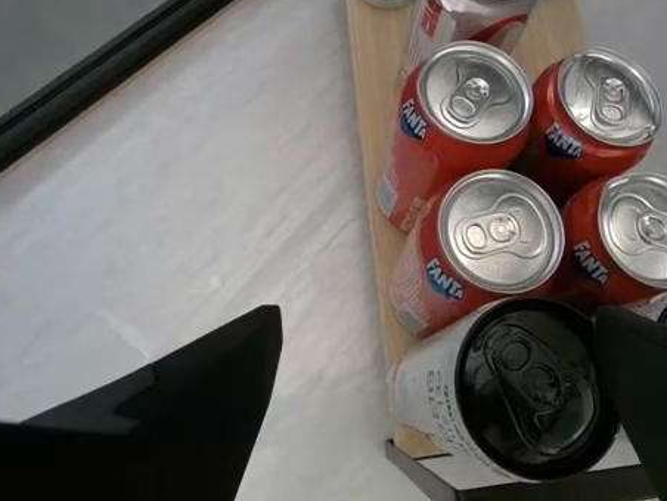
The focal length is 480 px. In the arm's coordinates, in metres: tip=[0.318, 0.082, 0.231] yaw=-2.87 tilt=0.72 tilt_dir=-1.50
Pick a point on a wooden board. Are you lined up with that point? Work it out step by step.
Wooden board: pixel (554, 36)
Where the gripper would land if lowered straight down: (349, 386)
Gap right in the image ≈ 0.157 m
Gap up in the image ≈ 0.274 m
Image right, in the arm's axes = (cos(yaw), sin(yaw)) = (cos(-2.87), sin(-2.87)) = (-0.963, -0.268)
Image up, in the arm's axes = (-sin(yaw), cos(yaw)) = (0.268, -0.963)
Move = gap right × image right + gap up × image up = 0.157 × (-0.963, -0.268) + 0.274 × (0.268, -0.963) = (-0.078, -0.306) m
Goal = tip + move = (0.318, 0.082) + (-0.078, -0.306) = (0.240, -0.224) m
Distance to move = √((-0.078)² + (-0.306)²) = 0.316 m
Lined up (within 0.02 m)? 0.316 ≥ 0.02, so no
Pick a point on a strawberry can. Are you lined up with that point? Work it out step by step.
Strawberry can: pixel (481, 251)
Where the gripper would land if lowered straight down: (349, 386)
Gap right in the image ≈ 0.038 m
Gap up in the image ≈ 0.043 m
Image right, in the arm's axes = (cos(yaw), sin(yaw)) = (cos(-2.87), sin(-2.87)) = (-0.963, -0.268)
Image up, in the arm's axes = (-sin(yaw), cos(yaw)) = (0.268, -0.963)
Move = gap right × image right + gap up × image up = 0.038 × (-0.963, -0.268) + 0.043 × (0.268, -0.963) = (-0.025, -0.052) m
Goal = tip + move = (0.318, 0.082) + (-0.025, -0.052) = (0.293, 0.030) m
Distance to move = √((-0.025)² + (-0.052)²) = 0.058 m
Lined up (within 0.02 m)? 0.058 ≥ 0.02, so no
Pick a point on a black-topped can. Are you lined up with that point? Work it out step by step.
Black-topped can: pixel (495, 386)
Where the gripper would land if lowered straight down: (349, 386)
Gap right in the image ≈ 0.028 m
Gap up in the image ≈ -0.011 m
Image right, in the arm's axes = (cos(yaw), sin(yaw)) = (cos(-2.87), sin(-2.87)) = (-0.963, -0.268)
Image up, in the arm's axes = (-sin(yaw), cos(yaw)) = (0.268, -0.963)
Move = gap right × image right + gap up × image up = 0.028 × (-0.963, -0.268) + (-0.011) × (0.268, -0.963) = (-0.030, 0.003) m
Goal = tip + move = (0.318, 0.082) + (-0.030, 0.003) = (0.288, 0.085) m
Distance to move = √((-0.030)² + 0.003²) = 0.030 m
Lined up (within 0.02 m)? 0.030 ≥ 0.02, so no
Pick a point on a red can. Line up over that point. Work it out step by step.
Red can: pixel (462, 132)
Where the gripper would land if lowered straight down: (349, 386)
Gap right in the image ≈ 0.033 m
Gap up in the image ≈ 0.098 m
Image right, in the arm's axes = (cos(yaw), sin(yaw)) = (cos(-2.87), sin(-2.87)) = (-0.963, -0.268)
Image up, in the arm's axes = (-sin(yaw), cos(yaw)) = (0.268, -0.963)
Move = gap right × image right + gap up × image up = 0.033 × (-0.963, -0.268) + 0.098 × (0.268, -0.963) = (-0.006, -0.103) m
Goal = tip + move = (0.318, 0.082) + (-0.006, -0.103) = (0.312, -0.021) m
Distance to move = √((-0.006)² + (-0.103)²) = 0.103 m
Lined up before moving (within 0.02 m)? 0.103 ≥ 0.02, so no
